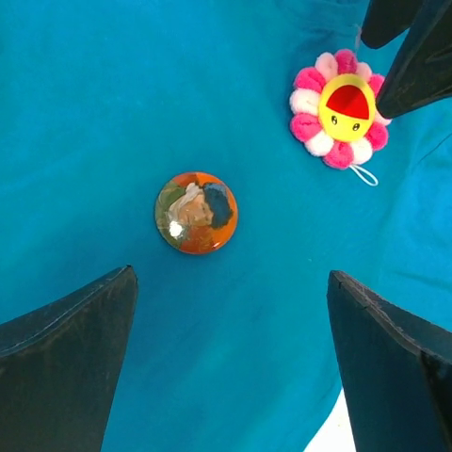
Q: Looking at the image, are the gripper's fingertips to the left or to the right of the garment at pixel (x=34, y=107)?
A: right
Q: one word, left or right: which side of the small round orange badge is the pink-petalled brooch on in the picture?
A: right
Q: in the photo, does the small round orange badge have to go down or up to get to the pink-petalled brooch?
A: up
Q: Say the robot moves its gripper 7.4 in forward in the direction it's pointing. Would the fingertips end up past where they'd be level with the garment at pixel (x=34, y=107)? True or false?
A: true
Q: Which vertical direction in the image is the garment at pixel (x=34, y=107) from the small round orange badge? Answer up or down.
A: up
